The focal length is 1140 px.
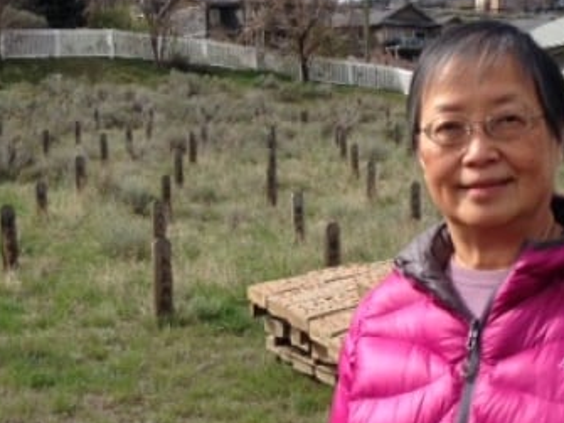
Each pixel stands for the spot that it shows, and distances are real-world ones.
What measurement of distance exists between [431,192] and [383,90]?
46911 millimetres

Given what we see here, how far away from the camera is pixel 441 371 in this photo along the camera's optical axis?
1885 mm

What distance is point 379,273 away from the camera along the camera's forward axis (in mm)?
8596

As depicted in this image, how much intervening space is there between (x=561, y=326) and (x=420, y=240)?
0.36 metres

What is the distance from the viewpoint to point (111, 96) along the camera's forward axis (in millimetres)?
34830

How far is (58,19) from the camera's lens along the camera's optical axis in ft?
178

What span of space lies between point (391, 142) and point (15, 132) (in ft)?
27.4

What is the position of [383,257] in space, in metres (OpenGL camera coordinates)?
(1.09, -0.49, -12.23)

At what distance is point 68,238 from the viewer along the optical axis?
13.3 meters

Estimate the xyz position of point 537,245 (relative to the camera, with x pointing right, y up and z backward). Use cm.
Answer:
(42, -6, -187)

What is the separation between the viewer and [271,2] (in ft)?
182

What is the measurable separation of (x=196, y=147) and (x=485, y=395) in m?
20.6

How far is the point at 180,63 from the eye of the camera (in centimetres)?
4773

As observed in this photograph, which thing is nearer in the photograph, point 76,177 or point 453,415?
point 453,415

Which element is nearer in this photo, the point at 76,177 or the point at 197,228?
the point at 197,228

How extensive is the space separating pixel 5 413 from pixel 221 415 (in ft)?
4.45

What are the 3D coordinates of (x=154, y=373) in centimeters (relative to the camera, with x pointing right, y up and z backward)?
(-91, -115, -806)

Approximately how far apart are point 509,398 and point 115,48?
4742 cm

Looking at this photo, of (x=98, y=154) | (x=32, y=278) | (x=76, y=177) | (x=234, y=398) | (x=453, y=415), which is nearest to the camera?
(x=453, y=415)

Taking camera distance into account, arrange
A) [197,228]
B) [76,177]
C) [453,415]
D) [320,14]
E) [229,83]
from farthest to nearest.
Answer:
[320,14], [229,83], [76,177], [197,228], [453,415]

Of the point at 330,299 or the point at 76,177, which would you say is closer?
the point at 330,299

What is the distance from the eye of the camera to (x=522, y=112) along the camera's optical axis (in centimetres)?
195

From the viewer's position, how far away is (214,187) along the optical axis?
17450mm
